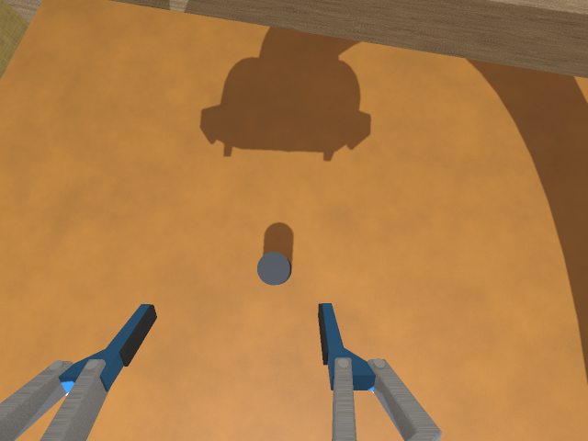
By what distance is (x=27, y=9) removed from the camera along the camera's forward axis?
1.185 m

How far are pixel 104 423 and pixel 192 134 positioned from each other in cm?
28.6

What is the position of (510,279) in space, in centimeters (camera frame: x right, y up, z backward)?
(19.6, -5.4, -25.5)

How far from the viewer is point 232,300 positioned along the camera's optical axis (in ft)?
0.873

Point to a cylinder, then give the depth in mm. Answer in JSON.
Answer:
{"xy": [274, 268], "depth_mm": 246}

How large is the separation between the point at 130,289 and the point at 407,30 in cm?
124.0

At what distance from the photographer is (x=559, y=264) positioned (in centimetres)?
25.5

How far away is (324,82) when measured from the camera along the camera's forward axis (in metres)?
0.311

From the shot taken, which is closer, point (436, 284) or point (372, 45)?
point (436, 284)

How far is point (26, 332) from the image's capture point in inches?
10.70

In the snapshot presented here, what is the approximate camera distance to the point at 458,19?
104.5cm

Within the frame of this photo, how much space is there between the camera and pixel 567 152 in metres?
0.277

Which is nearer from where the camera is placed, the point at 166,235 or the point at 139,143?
the point at 166,235

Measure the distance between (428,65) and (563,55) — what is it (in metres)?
1.127

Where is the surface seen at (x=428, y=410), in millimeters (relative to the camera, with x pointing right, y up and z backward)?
(113, -160, -237)

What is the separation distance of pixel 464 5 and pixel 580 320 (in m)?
1.268

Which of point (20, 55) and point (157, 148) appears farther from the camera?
point (20, 55)

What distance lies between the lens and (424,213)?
0.895 feet
